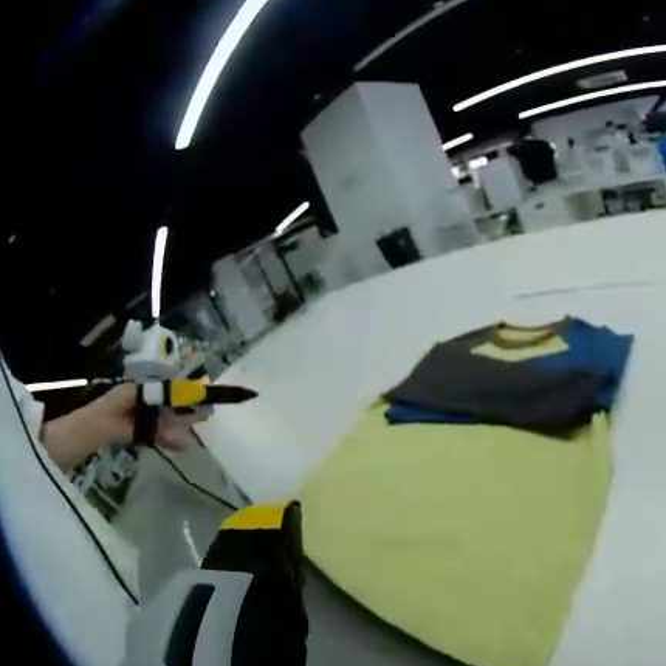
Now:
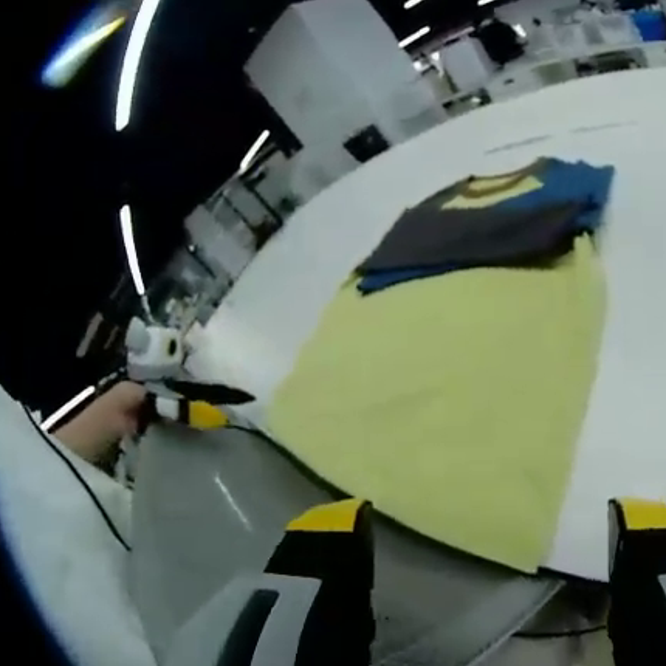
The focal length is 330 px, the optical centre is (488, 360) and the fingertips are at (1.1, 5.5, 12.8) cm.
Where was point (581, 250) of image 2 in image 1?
[597, 425]
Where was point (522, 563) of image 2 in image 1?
out of view
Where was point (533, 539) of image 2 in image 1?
[531, 660]
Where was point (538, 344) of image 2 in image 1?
[550, 510]
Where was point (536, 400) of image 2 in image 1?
[545, 556]
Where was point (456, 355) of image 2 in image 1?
[475, 507]
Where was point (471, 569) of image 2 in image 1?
out of view
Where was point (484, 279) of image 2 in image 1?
[505, 439]
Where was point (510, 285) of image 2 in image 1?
[528, 451]
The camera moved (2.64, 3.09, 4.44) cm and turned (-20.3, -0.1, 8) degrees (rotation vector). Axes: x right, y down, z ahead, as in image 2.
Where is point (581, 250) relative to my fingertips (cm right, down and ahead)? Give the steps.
Same point in image 1: (597, 425)
Lens distortion: too large to triangulate
Estimated depth ≈ 24.0 cm
Right of the camera ≈ 7.3 cm
Down from the camera ≈ -8.6 cm
Offset = (right, down, depth) - fingertips = (7.3, -8.6, 24.0) - (1.1, 5.5, 12.8) = (6.2, -14.1, 11.2) cm
Between the fingers? no
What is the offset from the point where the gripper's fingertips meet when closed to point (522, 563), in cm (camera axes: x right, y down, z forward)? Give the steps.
Same point in image 1: out of view, so can't triangulate
Estimated depth ≈ 14.4 cm
Right of the camera ≈ 1.7 cm
Down from the camera ≈ 10.3 cm
Offset = (right, down, depth) - fingertips = (1.7, 10.3, 14.4) - (1.1, 5.5, 12.8) = (0.6, 4.8, 1.6) cm
Between the fingers? no
